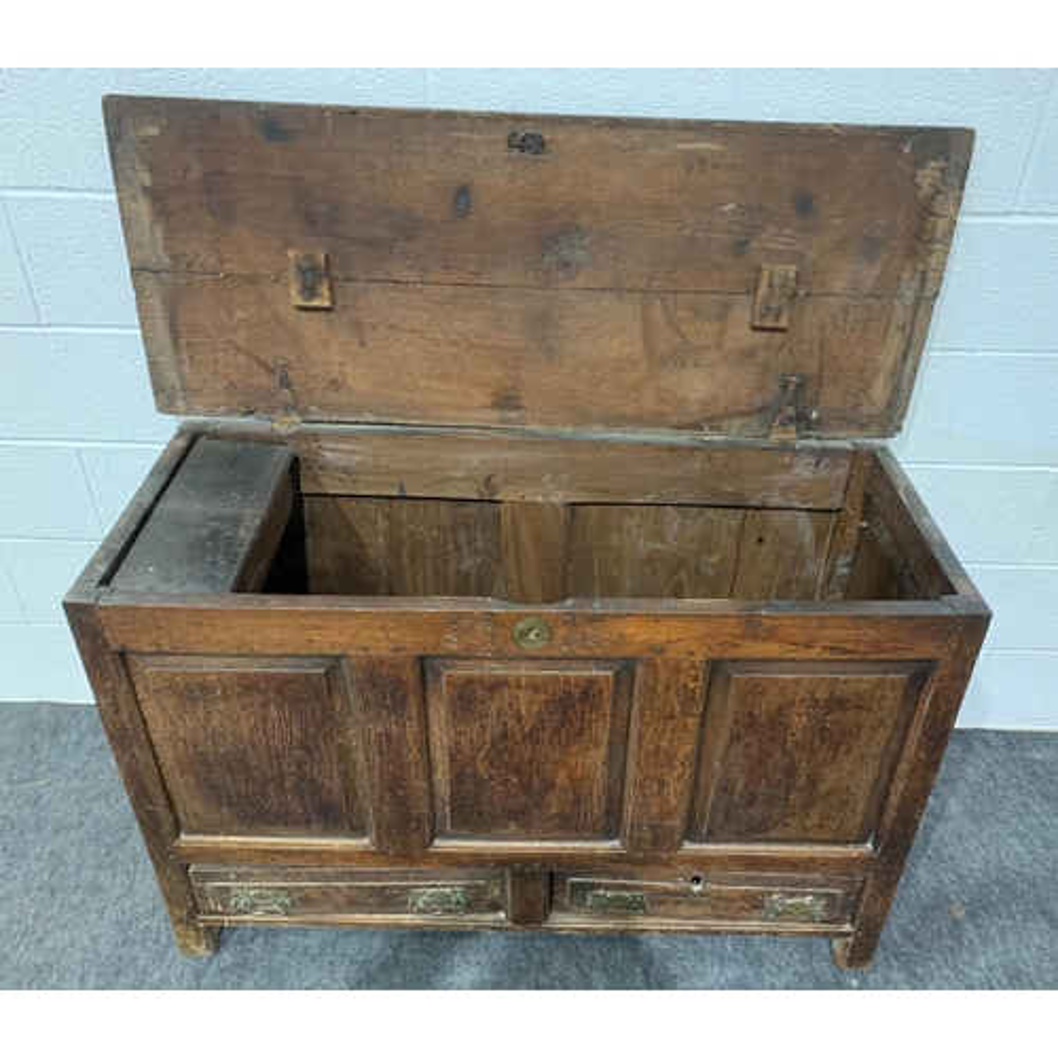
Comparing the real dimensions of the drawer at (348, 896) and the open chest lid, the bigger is the open chest lid.
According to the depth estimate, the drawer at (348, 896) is 6.9 feet from the camera.
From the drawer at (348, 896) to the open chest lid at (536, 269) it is 3.2 feet.
